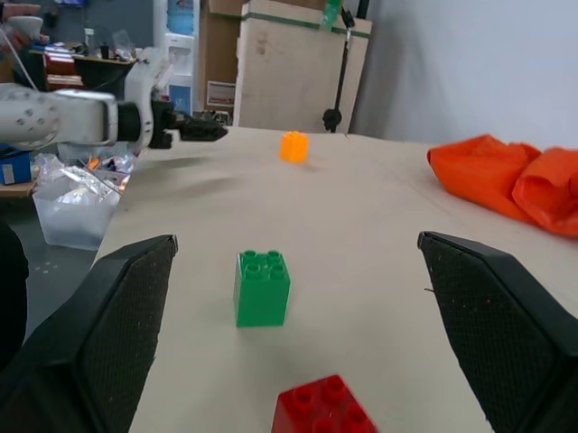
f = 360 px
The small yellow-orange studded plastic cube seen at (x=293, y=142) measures 4.2 cm across.
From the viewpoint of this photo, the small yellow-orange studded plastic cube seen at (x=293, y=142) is 55.3 cm away.
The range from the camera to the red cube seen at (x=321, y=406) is 14.6 cm.
